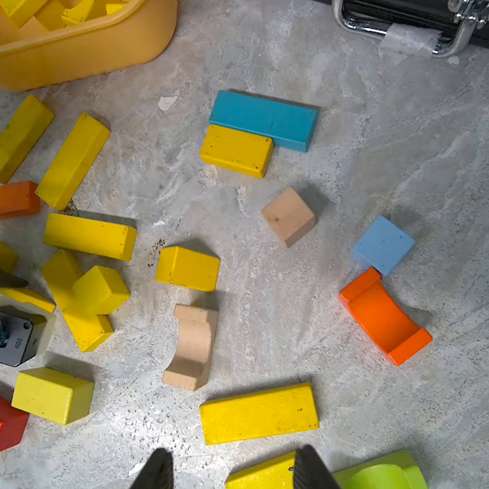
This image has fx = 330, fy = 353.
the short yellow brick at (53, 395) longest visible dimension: 6.6 centimeters
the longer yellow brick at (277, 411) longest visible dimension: 8.9 centimeters
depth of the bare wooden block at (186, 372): 26.1 centimeters
